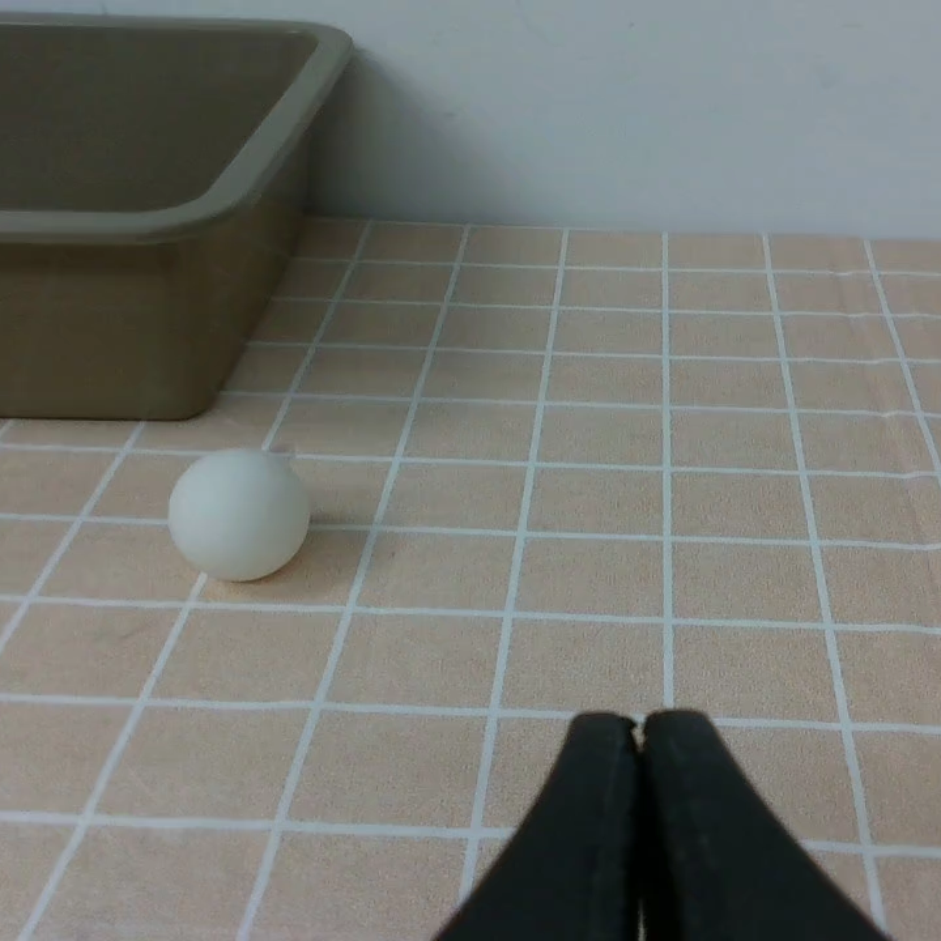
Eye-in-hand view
* **true width of the white ball at x=241, y=494:** 39 millimetres.
* **the white ball at x=241, y=494 observed depth:** 343 millimetres.
